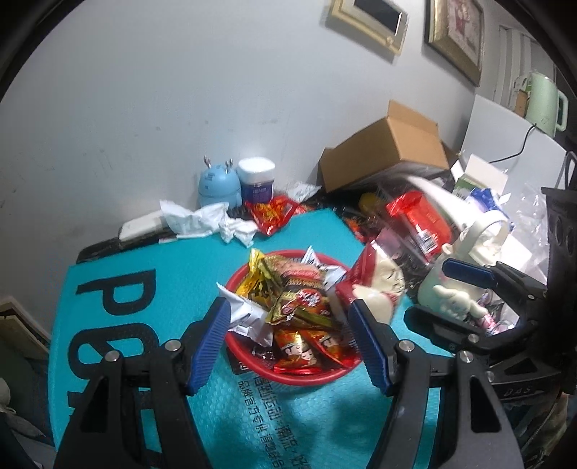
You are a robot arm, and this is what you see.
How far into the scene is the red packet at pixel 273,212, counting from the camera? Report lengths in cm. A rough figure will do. Depth: 41 cm.
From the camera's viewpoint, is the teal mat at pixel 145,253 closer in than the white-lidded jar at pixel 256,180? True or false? true
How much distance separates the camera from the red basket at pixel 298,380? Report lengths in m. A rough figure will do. Looks like 0.18 m.
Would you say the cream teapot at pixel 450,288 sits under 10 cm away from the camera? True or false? false
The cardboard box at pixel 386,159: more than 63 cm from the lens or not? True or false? false
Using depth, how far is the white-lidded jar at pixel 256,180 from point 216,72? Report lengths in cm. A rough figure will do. They're about 23 cm apart.
